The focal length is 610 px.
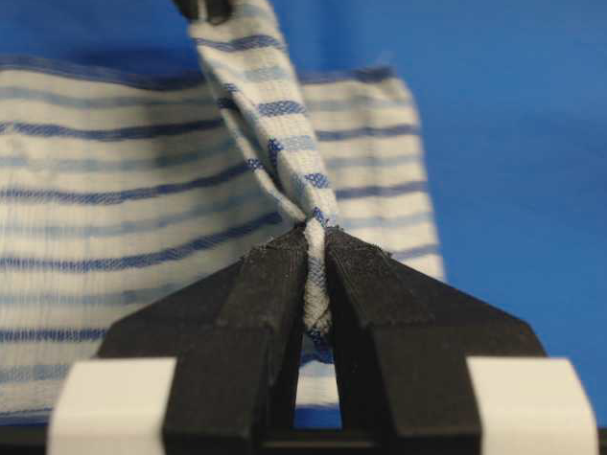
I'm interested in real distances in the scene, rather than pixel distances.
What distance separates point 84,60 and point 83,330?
0.398ft

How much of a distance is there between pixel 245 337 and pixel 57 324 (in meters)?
0.146

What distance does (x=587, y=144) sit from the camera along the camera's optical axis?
0.265 metres

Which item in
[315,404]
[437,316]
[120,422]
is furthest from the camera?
[315,404]

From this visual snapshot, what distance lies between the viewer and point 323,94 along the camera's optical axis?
25.0 cm

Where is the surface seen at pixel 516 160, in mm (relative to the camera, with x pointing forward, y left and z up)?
(257, -90, 28)

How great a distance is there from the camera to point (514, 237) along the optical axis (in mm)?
241

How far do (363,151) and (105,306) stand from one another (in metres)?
0.112

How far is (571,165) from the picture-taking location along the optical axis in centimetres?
25.9

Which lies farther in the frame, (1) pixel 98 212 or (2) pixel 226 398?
(1) pixel 98 212

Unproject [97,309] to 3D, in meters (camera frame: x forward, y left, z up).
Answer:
(0.206, 0.070, -0.028)

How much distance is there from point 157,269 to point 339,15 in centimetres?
15.1

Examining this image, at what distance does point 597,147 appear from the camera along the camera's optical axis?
26.5 centimetres

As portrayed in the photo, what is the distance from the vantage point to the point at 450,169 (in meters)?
0.252

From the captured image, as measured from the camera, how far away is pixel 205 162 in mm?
228

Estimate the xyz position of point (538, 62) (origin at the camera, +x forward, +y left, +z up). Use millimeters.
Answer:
(283, -109, 77)

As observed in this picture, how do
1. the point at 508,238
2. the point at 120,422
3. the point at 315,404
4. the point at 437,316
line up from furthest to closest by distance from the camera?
1. the point at 508,238
2. the point at 315,404
3. the point at 437,316
4. the point at 120,422

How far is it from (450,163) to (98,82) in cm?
14.5

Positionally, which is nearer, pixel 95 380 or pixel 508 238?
pixel 95 380

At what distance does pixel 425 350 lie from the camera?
0.252ft

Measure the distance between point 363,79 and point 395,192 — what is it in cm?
5.2

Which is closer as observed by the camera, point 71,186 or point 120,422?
point 120,422

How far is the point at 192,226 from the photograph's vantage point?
22.0cm
